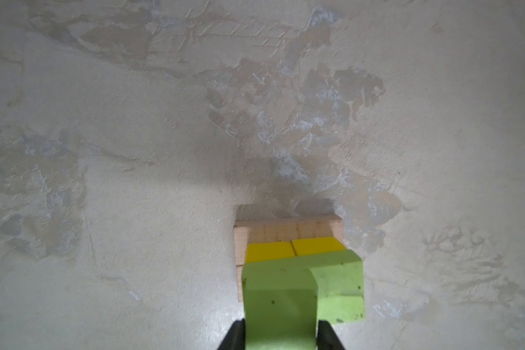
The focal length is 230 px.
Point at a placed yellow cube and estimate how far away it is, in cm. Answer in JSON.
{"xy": [327, 244], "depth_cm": 14.1}
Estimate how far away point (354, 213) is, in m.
0.173
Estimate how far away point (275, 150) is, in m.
0.163
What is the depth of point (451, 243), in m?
0.183
